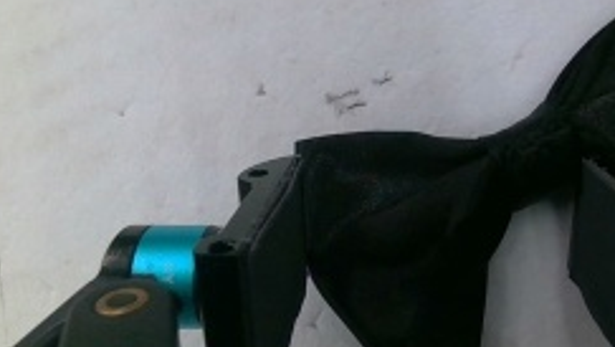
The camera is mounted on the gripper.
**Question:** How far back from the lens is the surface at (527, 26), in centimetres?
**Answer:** 11.4cm

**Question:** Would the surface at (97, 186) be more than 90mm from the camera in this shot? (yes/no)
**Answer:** yes

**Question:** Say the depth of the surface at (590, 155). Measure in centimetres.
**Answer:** 8.3cm

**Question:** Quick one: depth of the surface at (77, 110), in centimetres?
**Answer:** 15.2cm

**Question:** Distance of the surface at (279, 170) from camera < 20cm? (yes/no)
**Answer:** yes

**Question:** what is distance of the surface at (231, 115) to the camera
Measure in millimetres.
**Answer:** 137mm

